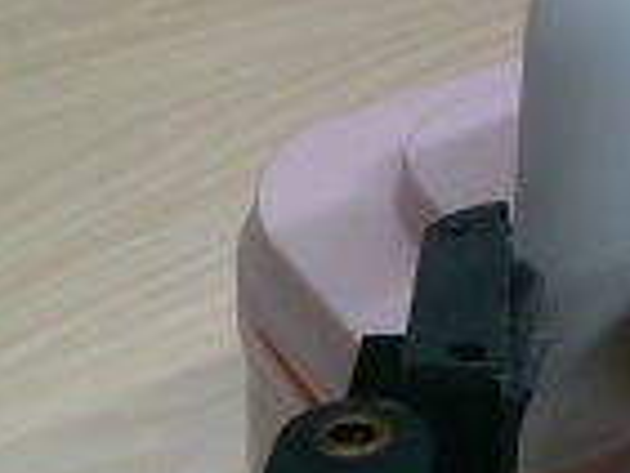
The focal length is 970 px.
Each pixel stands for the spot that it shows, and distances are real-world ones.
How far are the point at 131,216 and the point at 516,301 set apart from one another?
0.879 ft

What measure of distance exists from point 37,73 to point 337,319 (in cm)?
27.0

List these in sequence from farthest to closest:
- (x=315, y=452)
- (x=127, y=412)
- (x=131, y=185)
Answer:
(x=131, y=185) > (x=127, y=412) > (x=315, y=452)

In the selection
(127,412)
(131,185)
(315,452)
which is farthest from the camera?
(131,185)

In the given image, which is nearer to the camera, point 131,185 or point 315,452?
point 315,452

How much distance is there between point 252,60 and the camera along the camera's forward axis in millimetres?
410

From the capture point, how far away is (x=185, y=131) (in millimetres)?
378

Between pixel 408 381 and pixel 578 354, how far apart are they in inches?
1.29

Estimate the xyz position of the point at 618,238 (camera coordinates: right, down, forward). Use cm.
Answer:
(3.0, 0.0, 9.2)

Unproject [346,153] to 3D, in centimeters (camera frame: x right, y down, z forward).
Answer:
(0.6, -1.5, 17.9)

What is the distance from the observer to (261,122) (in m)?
0.384

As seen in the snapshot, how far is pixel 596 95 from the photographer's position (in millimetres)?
86

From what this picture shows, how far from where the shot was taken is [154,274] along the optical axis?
332 mm

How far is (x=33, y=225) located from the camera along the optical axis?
0.342m

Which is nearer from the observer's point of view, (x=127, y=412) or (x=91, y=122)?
(x=127, y=412)

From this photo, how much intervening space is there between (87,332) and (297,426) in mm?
250

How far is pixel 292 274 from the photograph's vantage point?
0.168 m

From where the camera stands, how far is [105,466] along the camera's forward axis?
28.5 centimetres

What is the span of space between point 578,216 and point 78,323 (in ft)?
0.810

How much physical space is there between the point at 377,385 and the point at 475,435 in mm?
15

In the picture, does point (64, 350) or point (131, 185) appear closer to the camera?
point (64, 350)

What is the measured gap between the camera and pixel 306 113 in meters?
0.391

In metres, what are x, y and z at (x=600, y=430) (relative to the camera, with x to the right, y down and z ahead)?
(0.033, 0.022, 0.108)
